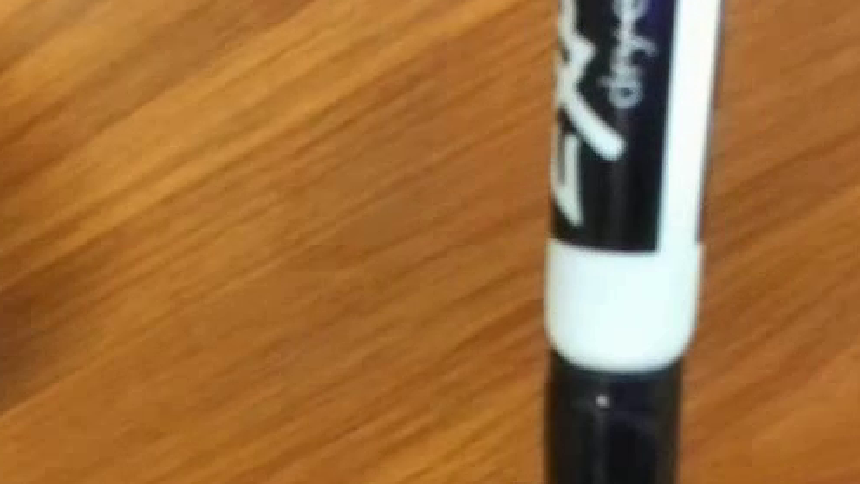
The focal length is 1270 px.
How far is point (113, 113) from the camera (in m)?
0.256
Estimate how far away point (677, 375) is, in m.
0.149
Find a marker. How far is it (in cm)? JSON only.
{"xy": [628, 132], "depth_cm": 13.3}
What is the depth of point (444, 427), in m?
0.289
